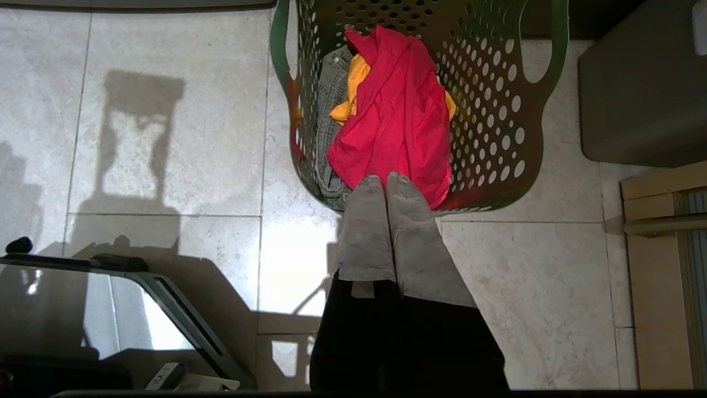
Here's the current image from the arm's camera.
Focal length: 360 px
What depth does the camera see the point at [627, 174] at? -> About 28.2 inches.
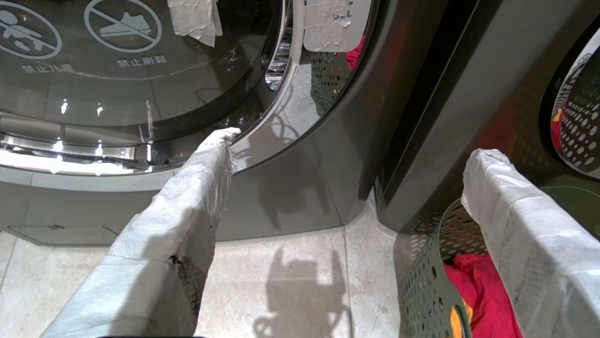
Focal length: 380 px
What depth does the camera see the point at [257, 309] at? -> About 28.7 inches.
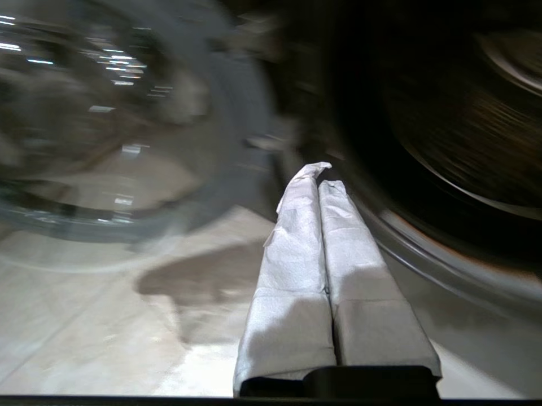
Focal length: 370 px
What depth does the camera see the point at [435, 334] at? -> About 28.0 inches.
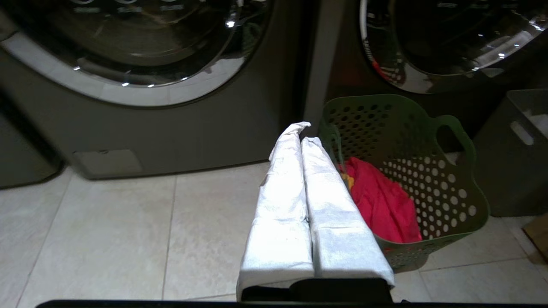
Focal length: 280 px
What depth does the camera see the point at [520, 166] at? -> About 28.9 inches.
